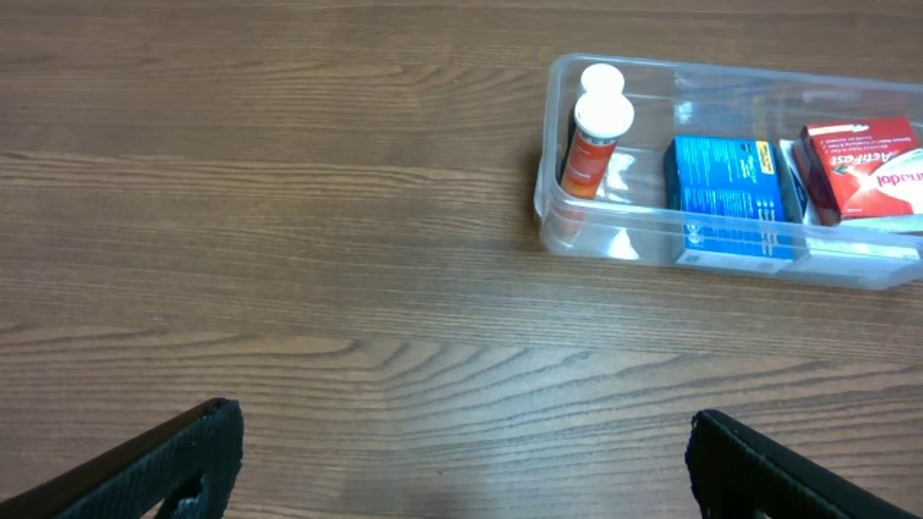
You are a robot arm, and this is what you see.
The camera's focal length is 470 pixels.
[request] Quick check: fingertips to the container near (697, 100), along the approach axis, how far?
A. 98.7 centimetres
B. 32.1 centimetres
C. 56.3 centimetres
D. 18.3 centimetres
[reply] B
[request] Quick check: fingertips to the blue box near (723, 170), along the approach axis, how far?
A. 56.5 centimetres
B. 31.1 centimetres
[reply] B
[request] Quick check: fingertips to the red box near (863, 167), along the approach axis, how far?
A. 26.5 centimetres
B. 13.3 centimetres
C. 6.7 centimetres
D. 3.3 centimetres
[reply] A
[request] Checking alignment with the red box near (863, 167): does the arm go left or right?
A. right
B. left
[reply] A
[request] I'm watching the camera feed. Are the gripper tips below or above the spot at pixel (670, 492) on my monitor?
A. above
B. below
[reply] A
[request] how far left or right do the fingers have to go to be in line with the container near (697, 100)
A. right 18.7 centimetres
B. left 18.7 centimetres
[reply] A
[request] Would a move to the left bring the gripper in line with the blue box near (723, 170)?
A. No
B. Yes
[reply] A
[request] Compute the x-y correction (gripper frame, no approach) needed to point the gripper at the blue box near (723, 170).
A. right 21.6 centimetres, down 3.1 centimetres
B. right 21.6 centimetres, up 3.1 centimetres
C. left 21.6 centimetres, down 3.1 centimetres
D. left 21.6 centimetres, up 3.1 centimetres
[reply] A
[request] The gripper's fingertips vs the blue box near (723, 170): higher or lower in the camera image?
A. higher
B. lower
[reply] B
